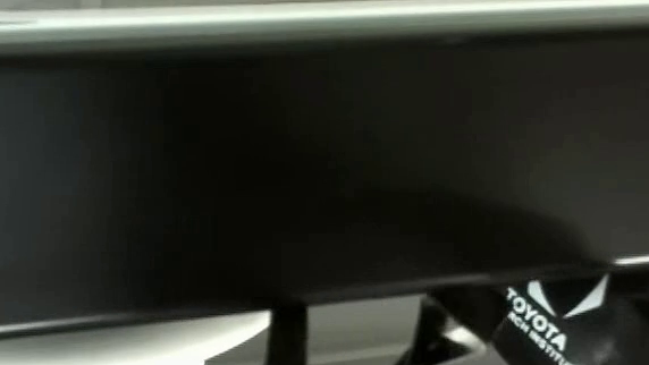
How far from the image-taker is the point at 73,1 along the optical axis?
1.428 feet

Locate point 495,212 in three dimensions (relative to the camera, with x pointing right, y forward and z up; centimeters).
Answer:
(3.2, 15.6, -0.6)

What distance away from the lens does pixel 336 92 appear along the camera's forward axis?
0.472 ft

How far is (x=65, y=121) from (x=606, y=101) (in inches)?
3.80

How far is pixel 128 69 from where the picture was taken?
136 mm

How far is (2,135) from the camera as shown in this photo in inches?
5.25

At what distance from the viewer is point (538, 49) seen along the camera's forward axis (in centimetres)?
15.0

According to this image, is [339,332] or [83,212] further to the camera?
[339,332]

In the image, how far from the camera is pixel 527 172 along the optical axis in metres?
0.16

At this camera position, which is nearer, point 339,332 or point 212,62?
point 212,62

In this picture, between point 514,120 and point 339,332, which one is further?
point 339,332

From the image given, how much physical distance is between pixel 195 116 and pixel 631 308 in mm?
87

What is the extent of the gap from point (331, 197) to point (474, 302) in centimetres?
7.8

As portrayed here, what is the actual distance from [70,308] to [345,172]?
5.3 cm

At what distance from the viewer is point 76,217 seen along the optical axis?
139 mm

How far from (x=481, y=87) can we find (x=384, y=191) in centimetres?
2.5

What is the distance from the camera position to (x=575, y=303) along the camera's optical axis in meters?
0.20

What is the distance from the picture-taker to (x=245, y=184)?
14.4 cm

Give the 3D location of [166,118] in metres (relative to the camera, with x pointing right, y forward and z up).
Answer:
(-0.026, 0.139, 0.011)

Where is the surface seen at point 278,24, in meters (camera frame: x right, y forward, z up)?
(-0.008, 0.143, 0.027)
